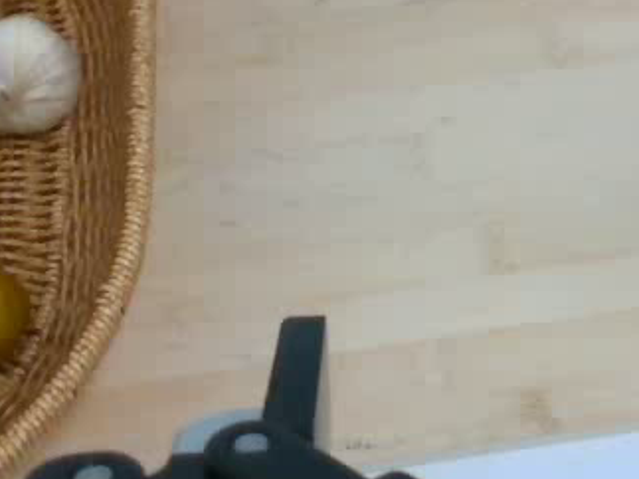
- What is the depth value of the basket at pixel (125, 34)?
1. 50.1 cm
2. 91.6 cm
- 1. 50.1 cm
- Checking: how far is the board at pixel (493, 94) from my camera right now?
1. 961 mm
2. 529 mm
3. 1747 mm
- 2. 529 mm
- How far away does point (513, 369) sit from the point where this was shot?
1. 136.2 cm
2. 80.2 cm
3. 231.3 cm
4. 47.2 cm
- 4. 47.2 cm
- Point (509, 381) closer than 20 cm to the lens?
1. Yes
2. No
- 2. No
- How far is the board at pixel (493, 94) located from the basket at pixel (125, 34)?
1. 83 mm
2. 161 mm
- 2. 161 mm
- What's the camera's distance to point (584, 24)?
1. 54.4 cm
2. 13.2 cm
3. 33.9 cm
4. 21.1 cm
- 1. 54.4 cm
